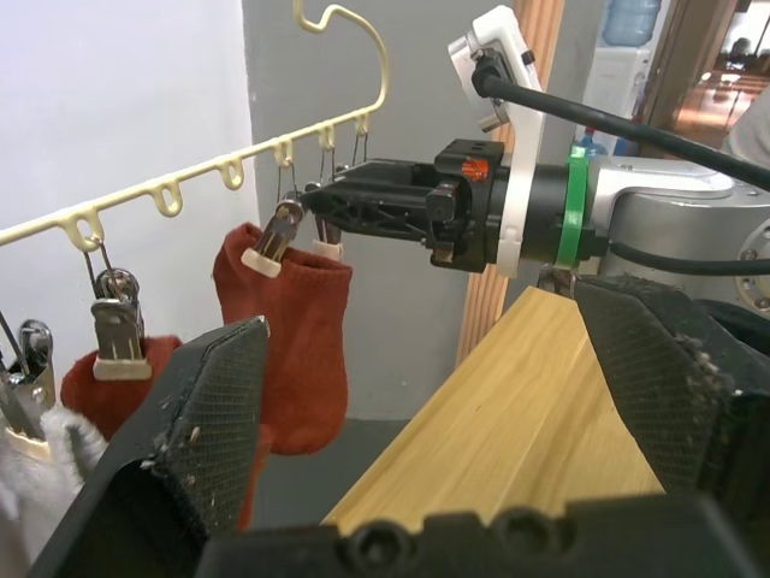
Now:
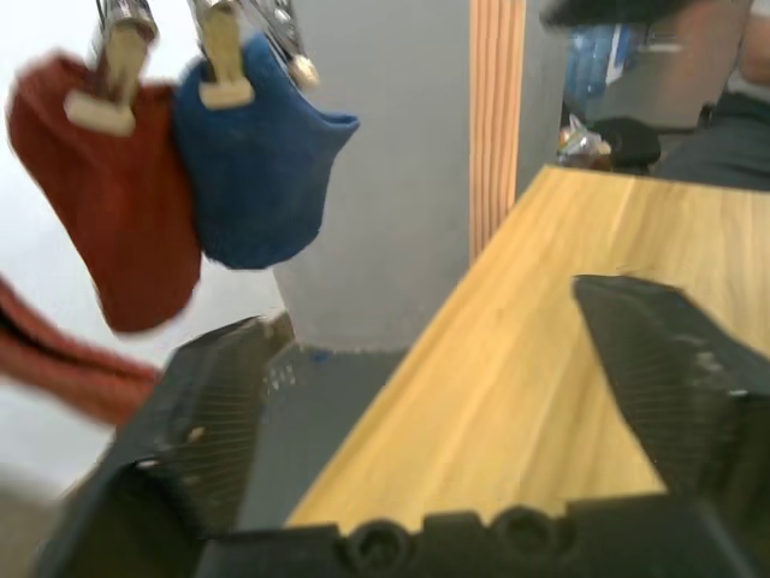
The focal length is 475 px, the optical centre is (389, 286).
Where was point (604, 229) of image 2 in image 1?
[570, 350]
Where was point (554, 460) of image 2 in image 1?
hidden
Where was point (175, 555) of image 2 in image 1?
on the gripper
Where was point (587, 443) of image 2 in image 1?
hidden
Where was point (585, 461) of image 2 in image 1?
hidden
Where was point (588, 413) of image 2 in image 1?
[537, 499]
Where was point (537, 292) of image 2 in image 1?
[510, 394]
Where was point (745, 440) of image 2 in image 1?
on the gripper
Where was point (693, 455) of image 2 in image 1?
on the gripper
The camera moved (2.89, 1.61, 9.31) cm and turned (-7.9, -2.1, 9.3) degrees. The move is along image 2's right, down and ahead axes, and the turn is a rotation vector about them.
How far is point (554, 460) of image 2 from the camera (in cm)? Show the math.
Match in image 1: hidden, so can't triangulate
Estimated depth ≈ 26.2 cm
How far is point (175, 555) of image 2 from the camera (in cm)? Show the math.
Match in image 1: it moves with the camera, so can't triangulate
Estimated depth ≈ 7.5 cm
